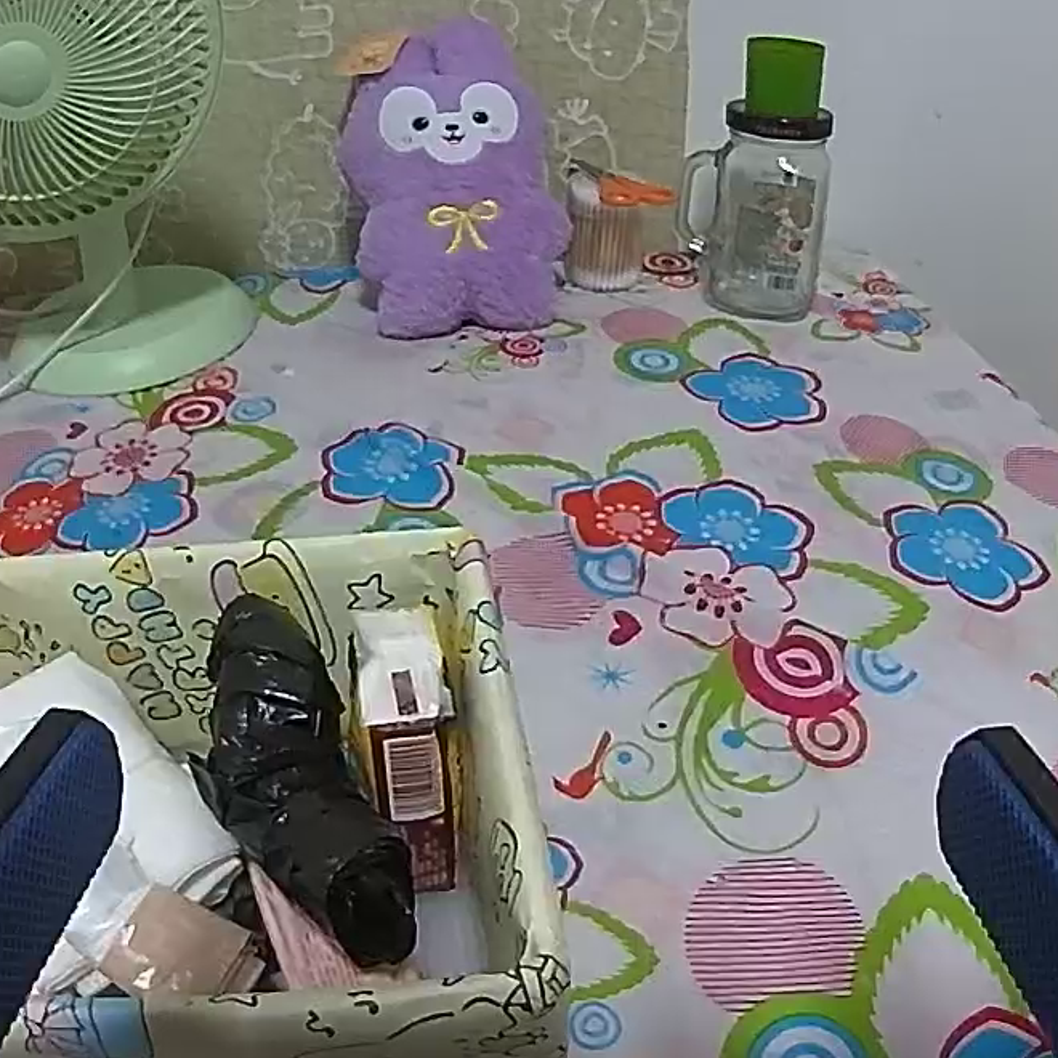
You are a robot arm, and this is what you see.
Q1. Considering only width, is the purple plush toy too wide to pass between fingers opened to 30 centimeters? Yes or no?
A1. no

Q2. To end up at the green desk fan, should the purple plush toy be nudged left or right?
A2. left

Q3. Does the green desk fan have to move farther from or closer to the camera to get to the purple plush toy?
A3. farther

